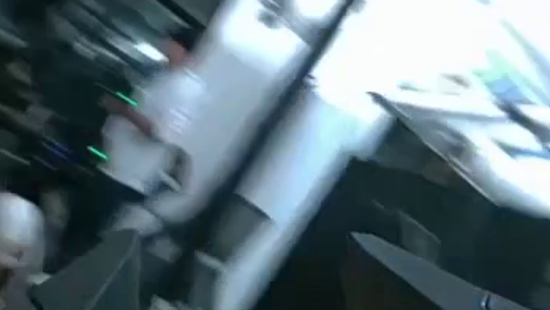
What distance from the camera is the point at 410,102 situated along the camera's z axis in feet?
10.218

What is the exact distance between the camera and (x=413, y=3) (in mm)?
3057

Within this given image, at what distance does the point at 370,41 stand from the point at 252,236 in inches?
51.52

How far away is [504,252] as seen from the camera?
0.839m

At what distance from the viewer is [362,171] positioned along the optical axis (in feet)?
3.491

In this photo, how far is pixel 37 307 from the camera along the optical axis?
6.5 centimetres

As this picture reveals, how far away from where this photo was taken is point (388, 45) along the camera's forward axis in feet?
10.097

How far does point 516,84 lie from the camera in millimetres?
3171

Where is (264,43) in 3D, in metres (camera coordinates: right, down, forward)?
(-0.076, -0.690, 3.217)

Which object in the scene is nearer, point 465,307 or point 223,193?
point 465,307

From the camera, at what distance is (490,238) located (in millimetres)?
864

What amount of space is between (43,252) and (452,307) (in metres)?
0.693

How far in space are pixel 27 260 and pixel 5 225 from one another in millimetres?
98

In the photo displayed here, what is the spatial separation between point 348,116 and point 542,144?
1106 millimetres

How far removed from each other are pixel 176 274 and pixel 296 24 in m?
2.666

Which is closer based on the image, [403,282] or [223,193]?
[403,282]

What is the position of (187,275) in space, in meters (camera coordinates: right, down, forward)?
(-0.134, 0.183, 0.762)

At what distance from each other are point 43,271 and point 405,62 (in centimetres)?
273.8

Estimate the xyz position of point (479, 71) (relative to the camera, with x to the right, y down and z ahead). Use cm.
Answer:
(115.8, -47.6, 315.6)

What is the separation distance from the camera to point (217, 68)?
3.167m
